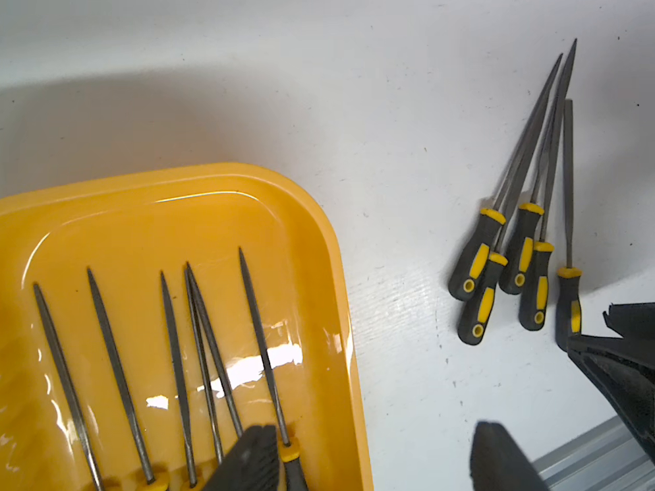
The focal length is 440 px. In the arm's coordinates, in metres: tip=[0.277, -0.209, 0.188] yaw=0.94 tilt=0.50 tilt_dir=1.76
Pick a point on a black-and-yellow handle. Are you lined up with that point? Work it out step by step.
Black-and-yellow handle: pixel (476, 253)
Going straight down, the gripper lands at: (272, 252)
Gap right in the image ≈ 0.134 m
Gap up in the image ≈ -0.010 m
Image right, in the arm's axes = (cos(yaw), sin(yaw)) = (cos(0.94), sin(0.94)) = (0.590, 0.808)
Image up, in the arm's axes = (-sin(yaw), cos(yaw)) = (-0.808, 0.590)
Move = gap right × image right + gap up × image up = 0.134 × (0.590, 0.808) + (-0.010) × (-0.808, 0.590) = (0.087, 0.102) m
Goal = tip + move = (0.277, -0.209) + (0.087, 0.102) = (0.364, -0.107) m
Length of the move = √(0.087² + 0.102²) = 0.134 m
Lined up (within 0.02 m)? 0.134 ≥ 0.02, so no
